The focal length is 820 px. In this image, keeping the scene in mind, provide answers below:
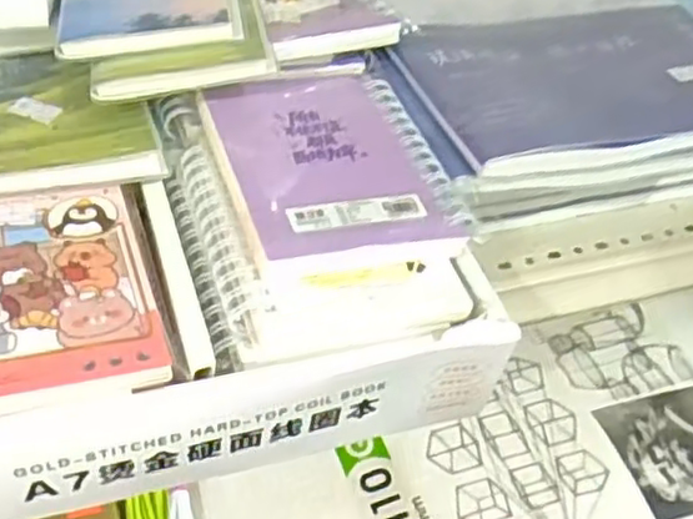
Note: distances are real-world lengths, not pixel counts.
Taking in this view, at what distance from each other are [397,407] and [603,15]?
0.869ft

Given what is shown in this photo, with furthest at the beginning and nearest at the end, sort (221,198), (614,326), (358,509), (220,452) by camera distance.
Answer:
(614,326) > (358,509) > (221,198) > (220,452)

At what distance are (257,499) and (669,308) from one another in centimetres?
35.3

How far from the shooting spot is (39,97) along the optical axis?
35.5cm

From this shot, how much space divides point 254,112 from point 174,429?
14.6 centimetres

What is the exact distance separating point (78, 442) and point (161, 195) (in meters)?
0.117

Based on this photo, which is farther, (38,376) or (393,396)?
(393,396)

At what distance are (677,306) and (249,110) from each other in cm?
43.7

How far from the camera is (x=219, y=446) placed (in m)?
0.302

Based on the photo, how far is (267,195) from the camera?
12.59 inches

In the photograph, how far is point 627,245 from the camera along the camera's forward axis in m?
0.450

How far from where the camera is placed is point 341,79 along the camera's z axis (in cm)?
38.9

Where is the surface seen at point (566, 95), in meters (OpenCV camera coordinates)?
(0.105, -0.079, 0.398)

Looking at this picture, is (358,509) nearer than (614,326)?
Yes

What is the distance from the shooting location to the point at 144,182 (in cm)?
34.8

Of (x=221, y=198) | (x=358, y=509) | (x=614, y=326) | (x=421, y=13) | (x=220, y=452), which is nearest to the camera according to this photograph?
(x=220, y=452)

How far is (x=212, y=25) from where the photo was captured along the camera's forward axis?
34.5cm

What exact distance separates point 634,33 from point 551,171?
13.6 centimetres

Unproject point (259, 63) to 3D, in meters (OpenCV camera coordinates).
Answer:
(-0.037, -0.083, 0.346)

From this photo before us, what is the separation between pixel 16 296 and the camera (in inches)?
11.40

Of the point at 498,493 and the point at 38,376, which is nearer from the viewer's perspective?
the point at 38,376

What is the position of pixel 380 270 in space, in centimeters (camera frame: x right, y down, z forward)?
(1.3, 0.4, 31.7)

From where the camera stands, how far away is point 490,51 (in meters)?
0.416
